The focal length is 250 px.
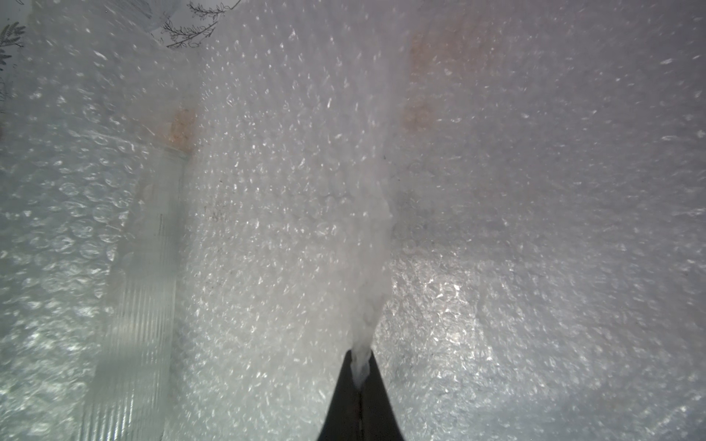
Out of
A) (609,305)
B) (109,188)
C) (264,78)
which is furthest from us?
(109,188)

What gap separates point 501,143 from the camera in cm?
15.3

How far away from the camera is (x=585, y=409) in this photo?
0.151 meters

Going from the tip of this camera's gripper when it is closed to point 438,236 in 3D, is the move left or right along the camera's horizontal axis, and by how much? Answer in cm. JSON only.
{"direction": "right", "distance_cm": 5.2}

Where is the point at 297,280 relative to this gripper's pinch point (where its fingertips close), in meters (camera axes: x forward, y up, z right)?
(0.087, 0.010, -0.044)

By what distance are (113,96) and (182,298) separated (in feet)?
0.528

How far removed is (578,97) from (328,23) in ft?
0.538

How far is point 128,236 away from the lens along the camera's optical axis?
0.657ft

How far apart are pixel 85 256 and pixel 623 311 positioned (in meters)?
0.384

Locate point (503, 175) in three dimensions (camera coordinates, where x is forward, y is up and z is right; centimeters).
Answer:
(15.3, 2.7, 9.2)

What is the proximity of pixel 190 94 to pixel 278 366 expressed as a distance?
206 millimetres

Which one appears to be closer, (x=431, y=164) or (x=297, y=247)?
(x=431, y=164)

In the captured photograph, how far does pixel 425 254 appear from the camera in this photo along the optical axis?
16.1cm

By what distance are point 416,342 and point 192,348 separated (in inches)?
6.91

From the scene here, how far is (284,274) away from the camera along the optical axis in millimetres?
184

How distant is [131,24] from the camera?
7.64 inches

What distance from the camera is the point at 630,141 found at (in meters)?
0.142

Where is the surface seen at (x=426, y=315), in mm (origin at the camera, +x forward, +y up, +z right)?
(164, -58, 47)

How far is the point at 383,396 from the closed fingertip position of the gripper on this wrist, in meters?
0.025

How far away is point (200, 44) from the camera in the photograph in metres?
0.188

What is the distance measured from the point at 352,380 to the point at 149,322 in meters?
0.209

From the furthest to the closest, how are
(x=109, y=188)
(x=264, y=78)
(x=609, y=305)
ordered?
(x=109, y=188)
(x=264, y=78)
(x=609, y=305)

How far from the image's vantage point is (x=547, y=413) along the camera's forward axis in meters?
0.155

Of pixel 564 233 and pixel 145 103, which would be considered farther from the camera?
pixel 145 103

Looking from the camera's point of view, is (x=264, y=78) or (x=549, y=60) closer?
(x=549, y=60)

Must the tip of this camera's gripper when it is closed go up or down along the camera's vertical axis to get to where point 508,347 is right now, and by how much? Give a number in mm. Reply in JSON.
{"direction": "down", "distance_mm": 24}

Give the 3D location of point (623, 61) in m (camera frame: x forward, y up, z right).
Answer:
(0.141, 0.086, 0.153)
